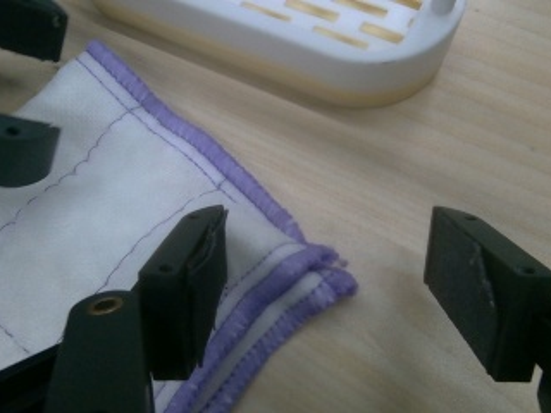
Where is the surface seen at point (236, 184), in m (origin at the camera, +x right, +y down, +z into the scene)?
(-0.013, -0.008, 0.133)

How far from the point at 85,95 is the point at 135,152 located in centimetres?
3.3

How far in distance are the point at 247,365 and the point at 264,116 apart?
88 mm

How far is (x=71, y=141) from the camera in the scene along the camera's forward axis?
149 mm

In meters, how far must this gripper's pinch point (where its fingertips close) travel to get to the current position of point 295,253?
0.01

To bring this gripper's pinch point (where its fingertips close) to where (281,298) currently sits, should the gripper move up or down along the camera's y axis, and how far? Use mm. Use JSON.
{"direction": "down", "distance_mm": 22}

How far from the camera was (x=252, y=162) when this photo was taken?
0.452 feet

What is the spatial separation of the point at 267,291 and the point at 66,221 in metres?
0.08

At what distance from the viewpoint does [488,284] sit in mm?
70

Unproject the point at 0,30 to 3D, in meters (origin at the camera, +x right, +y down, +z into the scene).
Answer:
(-0.099, -0.064, 0.139)

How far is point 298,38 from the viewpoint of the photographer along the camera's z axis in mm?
123

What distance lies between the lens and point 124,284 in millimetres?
127

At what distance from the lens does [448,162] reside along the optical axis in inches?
5.09

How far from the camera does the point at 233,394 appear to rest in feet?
0.37

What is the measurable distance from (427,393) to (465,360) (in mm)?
15

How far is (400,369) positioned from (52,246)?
0.12m

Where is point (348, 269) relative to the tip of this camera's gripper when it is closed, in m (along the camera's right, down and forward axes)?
(0.010, 0.014, 0.009)

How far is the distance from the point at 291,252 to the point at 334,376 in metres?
0.04

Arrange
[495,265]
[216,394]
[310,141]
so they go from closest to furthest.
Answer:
[495,265] < [216,394] < [310,141]

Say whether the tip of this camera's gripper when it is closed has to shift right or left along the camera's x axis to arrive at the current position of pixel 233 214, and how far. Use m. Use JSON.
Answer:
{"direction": "left", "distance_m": 0.026}

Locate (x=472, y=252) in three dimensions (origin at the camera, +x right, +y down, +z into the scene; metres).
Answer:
(0.040, 0.009, 0.074)

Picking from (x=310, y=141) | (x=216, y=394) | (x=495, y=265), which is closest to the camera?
(x=495, y=265)

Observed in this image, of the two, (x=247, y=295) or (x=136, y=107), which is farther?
(x=136, y=107)

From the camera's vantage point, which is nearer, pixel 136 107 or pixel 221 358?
pixel 221 358

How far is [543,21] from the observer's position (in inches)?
5.70

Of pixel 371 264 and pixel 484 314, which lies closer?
pixel 484 314

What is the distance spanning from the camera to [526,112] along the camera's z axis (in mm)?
133
